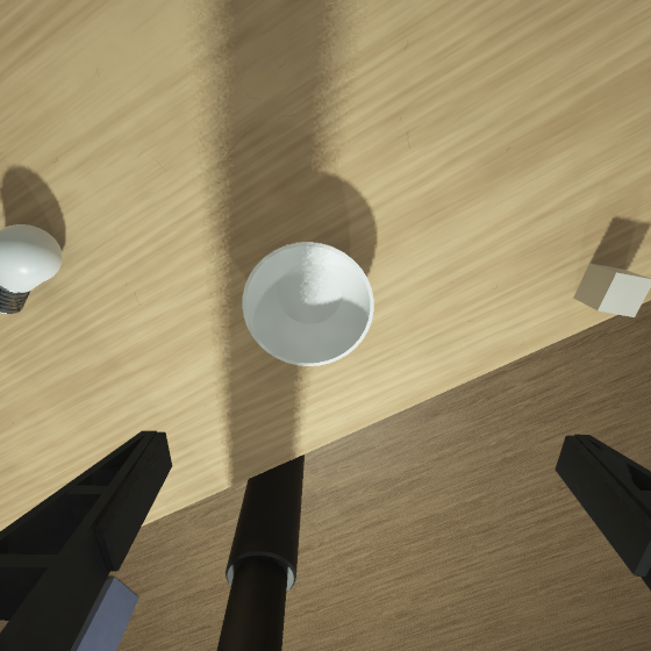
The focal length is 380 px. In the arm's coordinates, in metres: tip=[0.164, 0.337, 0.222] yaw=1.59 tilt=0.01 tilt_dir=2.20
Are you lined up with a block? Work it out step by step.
Block: at (613, 290)
Spot straight below the gripper: (336, 254)
Offset right in the picture ~ 0.231 m
Offset up in the picture ~ -0.026 m
Picture right, in the arm's axes = (cos(yaw), sin(yaw)) = (cos(1.59), sin(1.59)) = (-0.019, 1.000)
Picture up, in the arm's axes = (-sin(yaw), cos(yaw)) = (-1.000, -0.019)
Move = offset right * picture right + offset up * picture up = 0.231 * (-0.019, 1.000) + (-0.026) * (-1.000, -0.019) = (0.022, 0.231) m
Target = tip + move = (0.164, 0.337) + (0.022, 0.231) = (0.186, 0.568) m
Distance to move = sqrt(0.022**2 + 0.231**2) = 0.232 m
Lined up (within 0.02 m)? 0.232 >= 0.02, so no
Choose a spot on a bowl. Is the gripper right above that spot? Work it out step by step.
Bowl: at (308, 303)
Spot straight below the gripper: (336, 254)
Offset right in the picture ~ -0.025 m
Offset up in the picture ~ -0.051 m
Picture right, in the arm's axes = (cos(yaw), sin(yaw)) = (cos(1.59), sin(1.59)) = (-0.019, 1.000)
Picture up, in the arm's axes = (-sin(yaw), cos(yaw)) = (-1.000, -0.019)
Move = offset right * picture right + offset up * picture up = -0.025 * (-0.019, 1.000) + (-0.051) * (-1.000, -0.019) = (0.051, -0.024) m
Target = tip + move = (0.164, 0.337) + (0.051, -0.024) = (0.215, 0.313) m
Distance to move = sqrt(0.051**2 + (-0.024)**2) = 0.056 m
Lined up (within 0.02 m)? 0.056 >= 0.02, so no
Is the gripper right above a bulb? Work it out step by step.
Bulb: at (24, 264)
Spot straight below the gripper: (336, 254)
Offset right in the picture ~ -0.245 m
Offset up in the picture ~ -0.005 m
Picture right, in the arm's axes = (cos(yaw), sin(yaw)) = (cos(1.59), sin(1.59)) = (-0.019, 1.000)
Picture up, in the arm's axes = (-sin(yaw), cos(yaw)) = (-1.000, -0.019)
Move = offset right * picture right + offset up * picture up = -0.245 * (-0.019, 1.000) + (-0.005) * (-1.000, -0.019) = (0.010, -0.245) m
Target = tip + move = (0.164, 0.337) + (0.010, -0.245) = (0.174, 0.092) m
Distance to move = sqrt(0.010**2 + (-0.245)**2) = 0.245 m
Lined up (within 0.02 m)? 0.245 >= 0.02, so no
